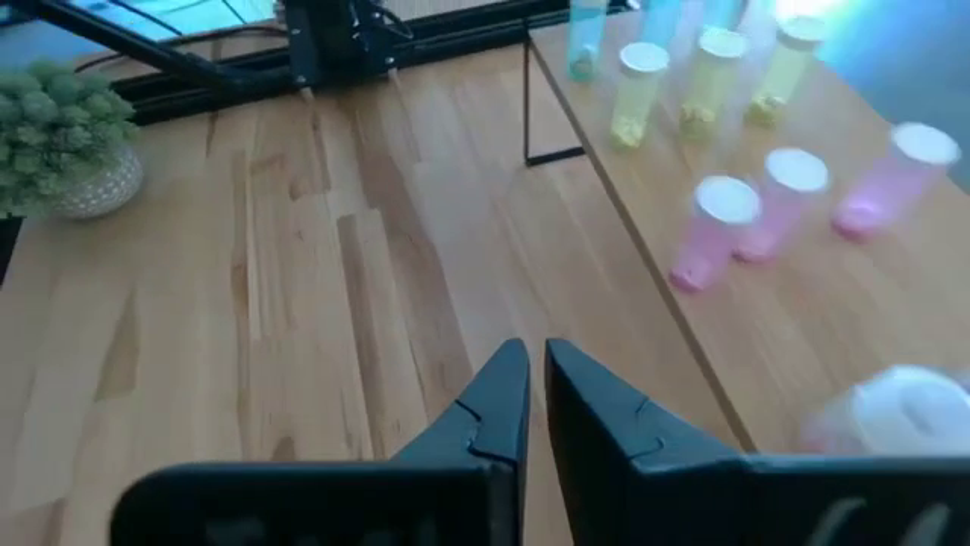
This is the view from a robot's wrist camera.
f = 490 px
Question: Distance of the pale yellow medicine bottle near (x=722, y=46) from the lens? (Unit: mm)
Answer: 278 millimetres.

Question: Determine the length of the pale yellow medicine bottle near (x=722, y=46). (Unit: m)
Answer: 0.068 metres.

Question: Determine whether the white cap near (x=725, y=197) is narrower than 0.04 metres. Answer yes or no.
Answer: Yes.

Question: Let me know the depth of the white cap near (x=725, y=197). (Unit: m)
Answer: 0.217 metres.

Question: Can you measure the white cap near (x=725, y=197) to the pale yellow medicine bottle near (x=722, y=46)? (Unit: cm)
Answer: 11.8 centimetres.

